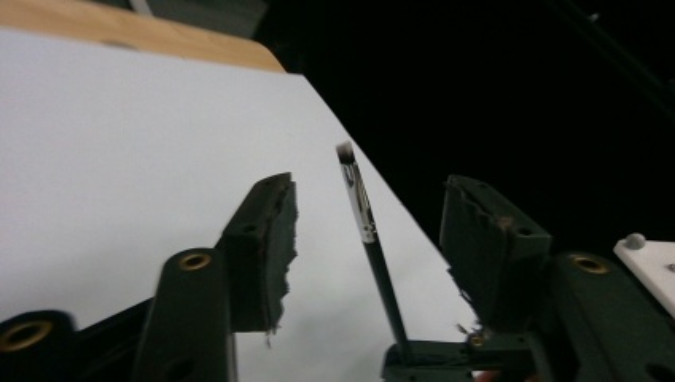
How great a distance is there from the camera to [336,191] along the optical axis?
0.404 metres

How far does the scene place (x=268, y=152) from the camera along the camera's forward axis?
372mm

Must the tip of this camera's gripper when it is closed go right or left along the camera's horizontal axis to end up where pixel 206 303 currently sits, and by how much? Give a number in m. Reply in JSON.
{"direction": "left", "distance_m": 0.032}

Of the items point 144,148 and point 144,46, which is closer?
point 144,148

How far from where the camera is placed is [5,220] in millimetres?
192

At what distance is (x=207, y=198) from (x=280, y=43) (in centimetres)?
125.4

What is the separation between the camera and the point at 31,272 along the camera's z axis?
185 mm

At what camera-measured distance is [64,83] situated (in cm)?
26.9

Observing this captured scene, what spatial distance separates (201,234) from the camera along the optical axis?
26.2 cm

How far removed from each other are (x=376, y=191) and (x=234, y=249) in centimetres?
39.0

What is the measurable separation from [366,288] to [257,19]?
6.912 feet

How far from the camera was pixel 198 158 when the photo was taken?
30.7cm

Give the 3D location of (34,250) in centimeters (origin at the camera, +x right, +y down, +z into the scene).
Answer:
(-16.9, 3.3, 19.1)

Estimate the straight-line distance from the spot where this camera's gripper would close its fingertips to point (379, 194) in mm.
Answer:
345

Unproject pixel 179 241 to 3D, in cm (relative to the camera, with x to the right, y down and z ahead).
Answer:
(-11.4, 3.6, 24.8)

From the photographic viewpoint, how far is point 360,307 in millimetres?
314

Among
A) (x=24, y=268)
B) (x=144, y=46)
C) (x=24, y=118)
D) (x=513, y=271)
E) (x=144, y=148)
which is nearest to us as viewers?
(x=513, y=271)

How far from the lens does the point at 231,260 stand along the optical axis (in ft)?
0.239

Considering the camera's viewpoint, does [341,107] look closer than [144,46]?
No

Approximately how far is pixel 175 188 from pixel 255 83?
218mm

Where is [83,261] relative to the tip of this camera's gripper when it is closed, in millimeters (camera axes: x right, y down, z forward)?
(-160, 34, 89)

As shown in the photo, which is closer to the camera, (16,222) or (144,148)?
(16,222)

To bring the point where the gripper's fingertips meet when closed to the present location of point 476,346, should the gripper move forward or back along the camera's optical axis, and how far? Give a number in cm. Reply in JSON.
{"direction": "forward", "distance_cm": 6.3}

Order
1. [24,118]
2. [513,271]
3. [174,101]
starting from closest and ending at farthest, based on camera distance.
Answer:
[513,271] → [24,118] → [174,101]

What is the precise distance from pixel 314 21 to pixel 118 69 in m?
1.159

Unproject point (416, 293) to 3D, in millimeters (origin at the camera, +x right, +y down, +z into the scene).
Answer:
(85, 111, 375)

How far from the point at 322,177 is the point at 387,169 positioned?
0.874 meters
